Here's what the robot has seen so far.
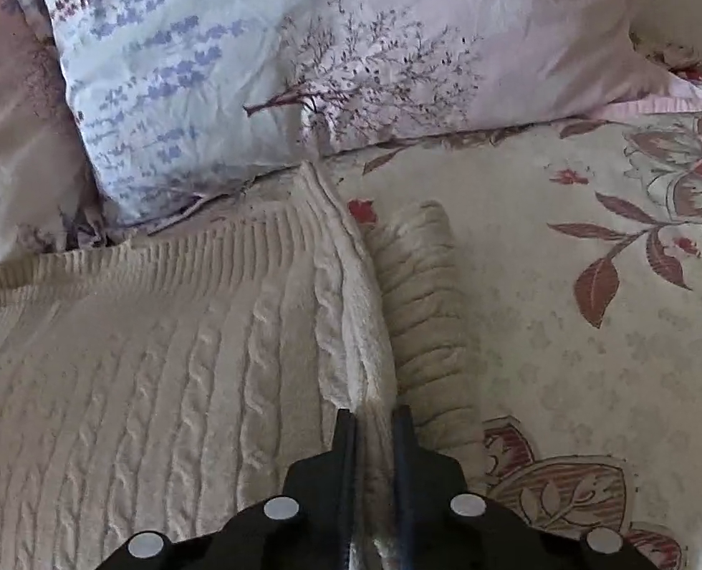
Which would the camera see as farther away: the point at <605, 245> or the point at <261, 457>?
the point at <605, 245>
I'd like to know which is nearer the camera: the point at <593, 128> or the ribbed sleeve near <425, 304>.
the ribbed sleeve near <425, 304>
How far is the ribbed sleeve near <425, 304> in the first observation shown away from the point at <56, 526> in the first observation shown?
164 mm
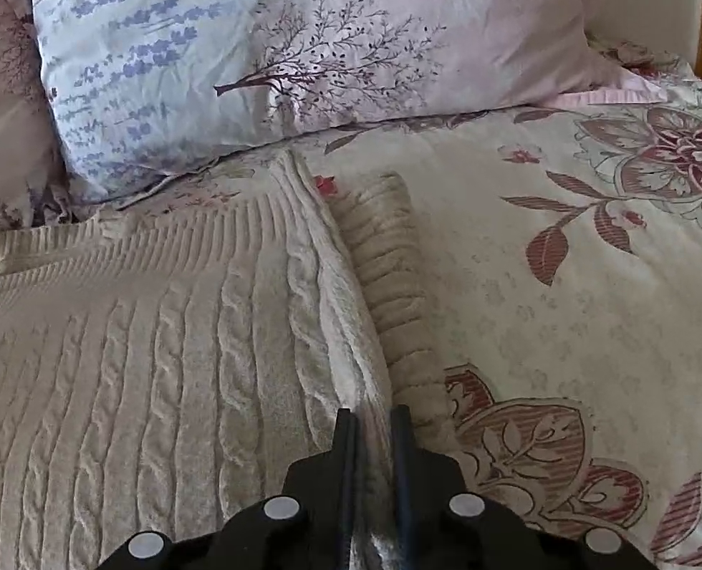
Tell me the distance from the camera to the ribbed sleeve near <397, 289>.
160 mm
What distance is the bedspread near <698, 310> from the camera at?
145 mm
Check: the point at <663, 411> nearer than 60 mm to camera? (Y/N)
N
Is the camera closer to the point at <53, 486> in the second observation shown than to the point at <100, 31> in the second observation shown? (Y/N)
Y
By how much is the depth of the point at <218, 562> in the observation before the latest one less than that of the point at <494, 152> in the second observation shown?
185 mm
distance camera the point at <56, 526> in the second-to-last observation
118 mm
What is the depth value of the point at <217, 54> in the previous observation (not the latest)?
220 mm
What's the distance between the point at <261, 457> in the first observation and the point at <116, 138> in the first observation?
237 mm
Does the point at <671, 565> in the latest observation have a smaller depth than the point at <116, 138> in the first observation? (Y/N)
Y
